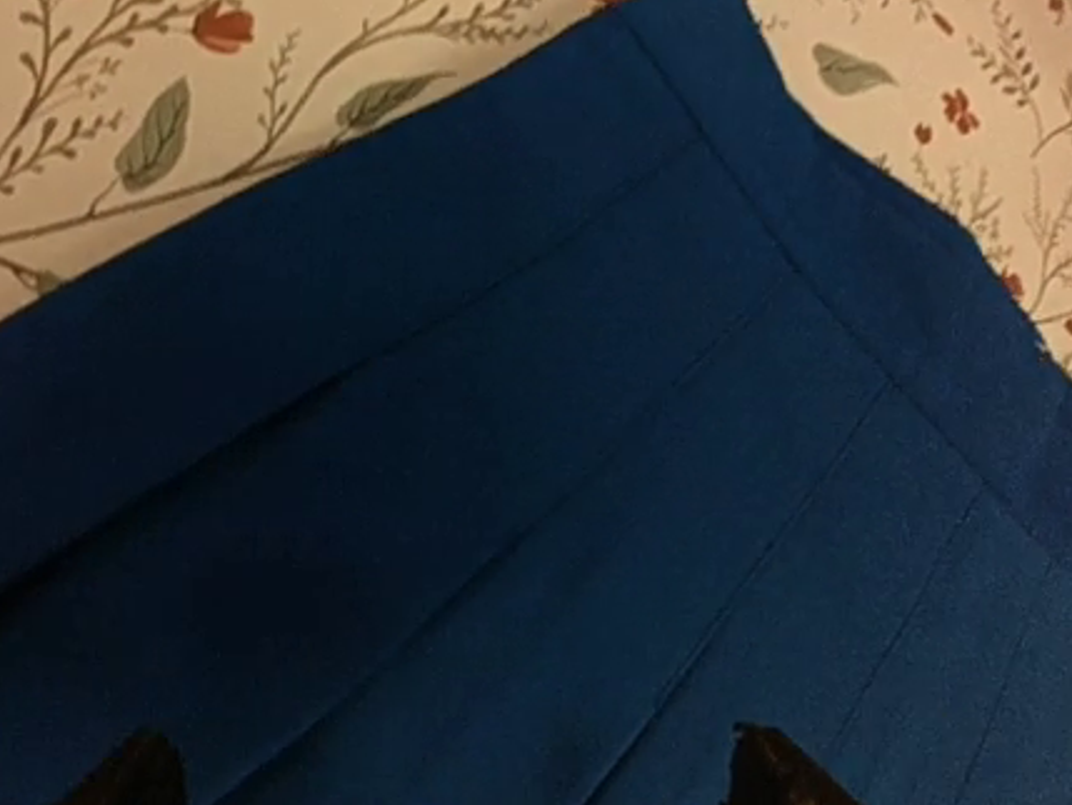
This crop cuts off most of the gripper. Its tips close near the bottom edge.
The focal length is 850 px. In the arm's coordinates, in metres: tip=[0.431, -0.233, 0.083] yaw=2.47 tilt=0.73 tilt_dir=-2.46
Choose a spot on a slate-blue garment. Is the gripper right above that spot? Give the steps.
Slate-blue garment: pixel (580, 426)
Where the gripper would land: (393, 699)
Offset right in the image ≈ 0.041 m
Offset up in the image ≈ 0.057 m
Image right, in the arm's axes = (cos(yaw), sin(yaw)) = (cos(2.47), sin(2.47)) = (-0.783, 0.622)
Image up, in the arm's axes = (-sin(yaw), cos(yaw)) = (-0.622, -0.783)
Move = offset right * image right + offset up * image up = 0.041 * (-0.783, 0.622) + 0.057 * (-0.622, -0.783) = (-0.068, -0.019) m
Goal = tip + move = (0.431, -0.233) + (-0.068, -0.019) = (0.363, -0.252) m
Distance to move = sqrt((-0.068)^2 + (-0.019)^2) = 0.071 m
Lined up (within 0.02 m)? 0.071 >= 0.02, so no
